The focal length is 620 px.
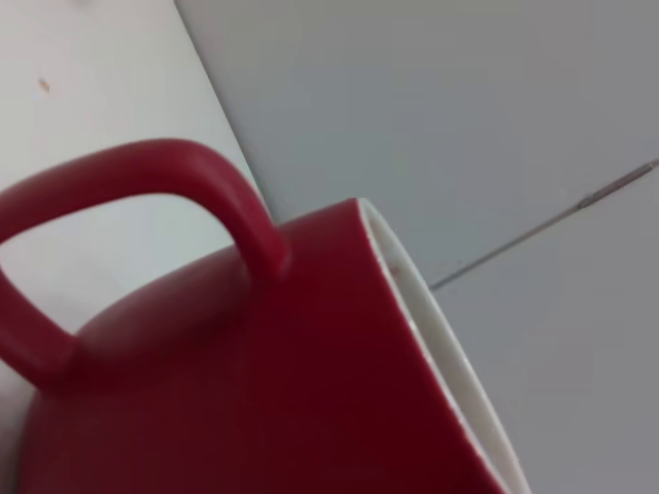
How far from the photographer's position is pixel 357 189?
0.448m

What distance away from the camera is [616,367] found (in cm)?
36.7

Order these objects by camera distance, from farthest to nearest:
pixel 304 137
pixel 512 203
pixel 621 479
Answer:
pixel 304 137
pixel 512 203
pixel 621 479

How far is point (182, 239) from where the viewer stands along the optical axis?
0.297 m

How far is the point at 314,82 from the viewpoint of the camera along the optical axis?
475 millimetres

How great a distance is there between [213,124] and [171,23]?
0.337 feet

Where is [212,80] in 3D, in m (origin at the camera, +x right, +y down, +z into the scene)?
(-0.102, -0.138, 0.515)

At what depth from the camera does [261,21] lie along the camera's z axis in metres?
0.503

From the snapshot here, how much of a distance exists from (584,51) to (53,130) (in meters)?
0.319

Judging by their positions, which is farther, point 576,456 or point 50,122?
point 576,456

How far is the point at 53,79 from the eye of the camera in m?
0.258

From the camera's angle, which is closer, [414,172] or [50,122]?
[50,122]

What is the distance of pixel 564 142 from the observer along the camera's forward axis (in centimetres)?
39.6

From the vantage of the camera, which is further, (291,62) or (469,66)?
(291,62)

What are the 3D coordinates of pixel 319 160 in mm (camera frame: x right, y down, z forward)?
(-13, -66, 464)

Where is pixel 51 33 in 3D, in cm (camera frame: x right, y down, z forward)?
(-12.6, -9.5, 27.8)

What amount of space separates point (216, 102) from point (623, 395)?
35.9 centimetres

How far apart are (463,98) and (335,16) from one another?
0.125 m

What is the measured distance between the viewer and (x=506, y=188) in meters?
0.405

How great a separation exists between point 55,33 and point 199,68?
0.761 feet

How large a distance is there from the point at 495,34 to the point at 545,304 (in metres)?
0.184

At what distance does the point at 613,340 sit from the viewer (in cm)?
37.0

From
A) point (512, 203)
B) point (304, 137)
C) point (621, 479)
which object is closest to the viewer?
point (621, 479)
